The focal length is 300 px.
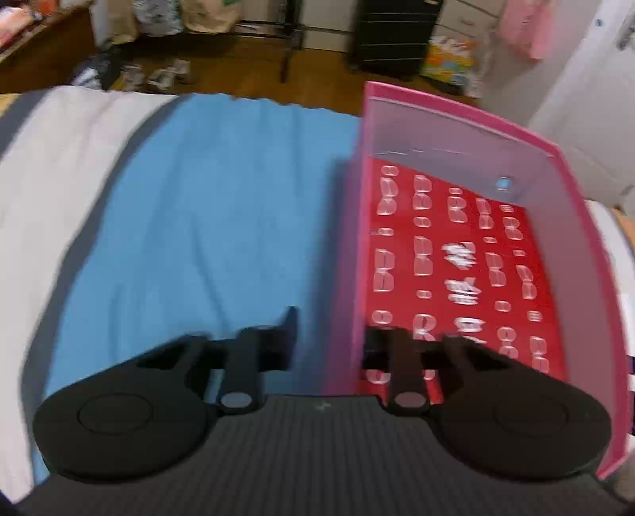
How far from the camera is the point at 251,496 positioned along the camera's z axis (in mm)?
35

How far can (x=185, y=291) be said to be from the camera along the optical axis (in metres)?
0.213

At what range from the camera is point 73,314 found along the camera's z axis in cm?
18.3

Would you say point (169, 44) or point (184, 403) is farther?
point (169, 44)

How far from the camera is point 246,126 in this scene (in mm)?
316

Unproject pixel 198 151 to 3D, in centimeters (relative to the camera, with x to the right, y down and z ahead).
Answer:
(-13.1, -10.6, 28.8)

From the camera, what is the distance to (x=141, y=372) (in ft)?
0.207

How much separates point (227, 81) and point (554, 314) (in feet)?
4.169

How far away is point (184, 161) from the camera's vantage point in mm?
278

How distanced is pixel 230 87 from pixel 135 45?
0.695 metres

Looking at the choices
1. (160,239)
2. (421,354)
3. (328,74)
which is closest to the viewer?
(421,354)

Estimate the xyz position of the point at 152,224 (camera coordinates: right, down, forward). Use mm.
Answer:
(-152, -22, 237)

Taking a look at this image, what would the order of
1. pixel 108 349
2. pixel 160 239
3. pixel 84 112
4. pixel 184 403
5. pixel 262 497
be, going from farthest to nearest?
1. pixel 84 112
2. pixel 160 239
3. pixel 108 349
4. pixel 184 403
5. pixel 262 497

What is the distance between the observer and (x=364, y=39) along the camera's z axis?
1.075 metres

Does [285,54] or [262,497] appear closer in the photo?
[262,497]

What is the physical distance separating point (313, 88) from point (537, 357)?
119.9 centimetres

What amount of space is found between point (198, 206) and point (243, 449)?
0.794 ft

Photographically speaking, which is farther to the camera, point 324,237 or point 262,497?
point 324,237

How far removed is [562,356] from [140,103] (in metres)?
0.570

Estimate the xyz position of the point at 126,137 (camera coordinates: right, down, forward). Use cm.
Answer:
(-23.6, -13.6, 28.6)

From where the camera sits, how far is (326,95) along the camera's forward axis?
3.555 ft

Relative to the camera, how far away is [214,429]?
0.050 meters

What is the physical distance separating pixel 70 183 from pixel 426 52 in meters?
1.455
